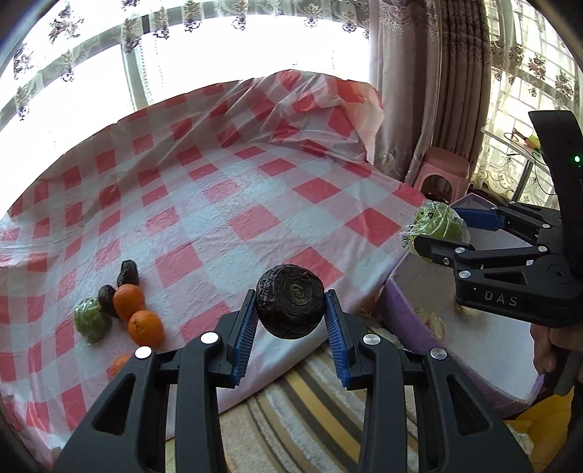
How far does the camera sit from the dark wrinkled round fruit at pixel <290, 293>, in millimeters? 108 mm
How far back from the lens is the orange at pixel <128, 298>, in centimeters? 17.7 cm
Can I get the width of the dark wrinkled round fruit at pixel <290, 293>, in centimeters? 3.4 cm
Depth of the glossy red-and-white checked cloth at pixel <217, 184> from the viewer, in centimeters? 37.8 cm
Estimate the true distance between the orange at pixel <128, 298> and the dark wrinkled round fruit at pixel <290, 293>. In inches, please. 7.2 in
